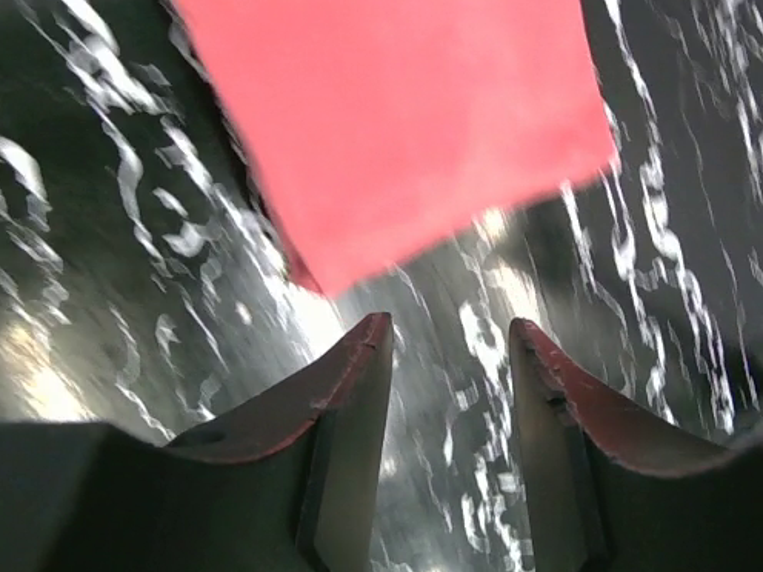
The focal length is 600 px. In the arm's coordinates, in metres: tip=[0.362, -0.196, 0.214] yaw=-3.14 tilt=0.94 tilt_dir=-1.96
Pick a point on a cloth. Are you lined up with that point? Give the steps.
Cloth: pixel (385, 22)
Spot straight below the gripper: (282, 275)
Error right in the picture ≈ 0.044 m
Error up in the picture ≈ 0.133 m
Picture right, in the arm's axes = (cos(yaw), sin(yaw)) = (cos(-3.14), sin(-3.14)) = (-1.000, -0.002)
Picture up, in the arm's axes = (-sin(yaw), cos(yaw)) = (0.002, -1.000)
Move = error right × picture right + error up × picture up = 0.044 × (-1.000, -0.002) + 0.133 × (0.002, -1.000) = (-0.044, -0.133) m
Goal = tip + move = (0.362, -0.196) + (-0.044, -0.133) = (0.318, -0.329) m
Distance to move = √((-0.044)² + (-0.133)²) = 0.140 m
Lined up (within 0.02 m)? 0.140 ≥ 0.02, so no
